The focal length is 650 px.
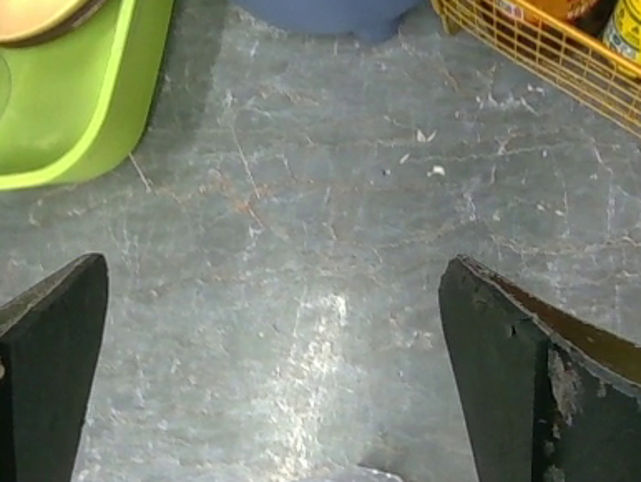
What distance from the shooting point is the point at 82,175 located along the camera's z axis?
437 millimetres

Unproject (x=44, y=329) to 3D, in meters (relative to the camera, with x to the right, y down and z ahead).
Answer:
(-0.047, 0.015, 0.108)

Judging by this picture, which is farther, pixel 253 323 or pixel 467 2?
pixel 253 323

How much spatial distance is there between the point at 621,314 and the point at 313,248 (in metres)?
0.184

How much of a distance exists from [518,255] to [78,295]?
310 millimetres

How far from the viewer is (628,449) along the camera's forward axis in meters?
0.076

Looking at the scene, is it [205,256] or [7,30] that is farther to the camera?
[7,30]

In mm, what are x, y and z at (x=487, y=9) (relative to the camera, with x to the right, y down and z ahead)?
(87, -120, 334)

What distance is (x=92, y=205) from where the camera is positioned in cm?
48.9

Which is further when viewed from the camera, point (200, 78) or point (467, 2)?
point (200, 78)

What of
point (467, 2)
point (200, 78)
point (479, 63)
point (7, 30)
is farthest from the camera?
point (7, 30)

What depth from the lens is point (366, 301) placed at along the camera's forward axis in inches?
16.29

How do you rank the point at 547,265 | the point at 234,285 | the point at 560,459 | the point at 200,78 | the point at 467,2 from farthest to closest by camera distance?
the point at 200,78 → the point at 234,285 → the point at 547,265 → the point at 467,2 → the point at 560,459

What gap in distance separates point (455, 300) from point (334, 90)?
1.057ft

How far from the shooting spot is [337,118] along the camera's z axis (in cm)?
43.7

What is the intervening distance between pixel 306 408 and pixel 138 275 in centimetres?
15.5

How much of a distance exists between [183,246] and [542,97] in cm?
25.8

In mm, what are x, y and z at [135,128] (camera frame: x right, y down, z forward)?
(-134, -81, 458)

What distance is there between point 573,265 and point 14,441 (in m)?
0.342

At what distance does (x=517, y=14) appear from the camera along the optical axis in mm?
315

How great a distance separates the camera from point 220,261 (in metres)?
0.448

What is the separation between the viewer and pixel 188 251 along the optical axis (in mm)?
457

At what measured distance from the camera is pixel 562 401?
0.092 m
